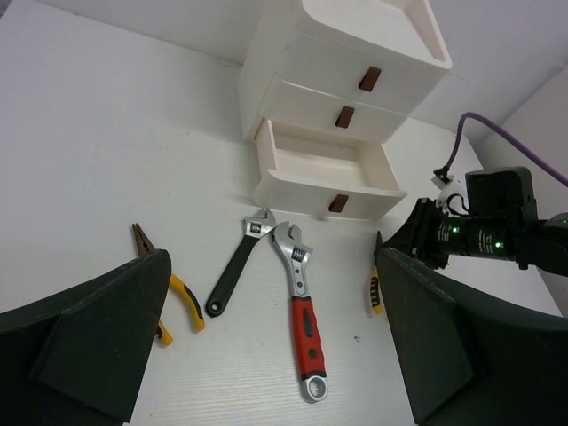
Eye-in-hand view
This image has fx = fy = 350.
in the photo, which way should the gripper shift sideways to get in line with the yellow pliers at 196,312?
Answer: left
If the red-handled wrench at 287,239 were slid to the yellow pliers at 196,312, which way would it move in the image, down or up?
Answer: down
On screen, relative to the black-handled wrench at 259,225, is the yellow pliers at 196,312 up or down?
Answer: down
Need to move the gripper away from the black-handled wrench at 259,225 — which way sideways should it go?
Answer: right
Along the gripper's pointing axis, does a displacement of 6 in bring the fingertips beyond the plane level with the red-handled wrench at 287,239?
Answer: no
Looking at the picture, would you say the yellow pliers at 196,312 is left or right of the red-handled wrench at 287,239?
Answer: left
